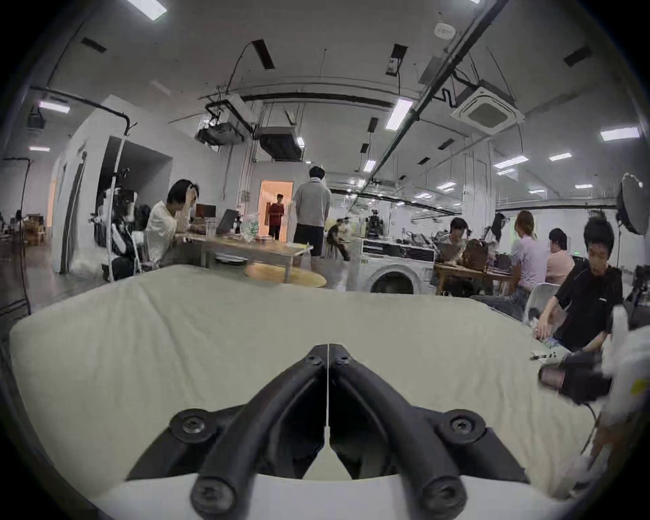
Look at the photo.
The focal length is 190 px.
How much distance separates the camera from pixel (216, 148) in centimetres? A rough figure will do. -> 499 cm
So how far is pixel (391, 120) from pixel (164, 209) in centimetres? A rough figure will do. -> 426 cm
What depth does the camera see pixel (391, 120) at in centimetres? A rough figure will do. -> 325 cm
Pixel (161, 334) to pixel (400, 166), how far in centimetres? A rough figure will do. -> 925 cm
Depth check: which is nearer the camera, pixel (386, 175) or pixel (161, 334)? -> pixel (161, 334)
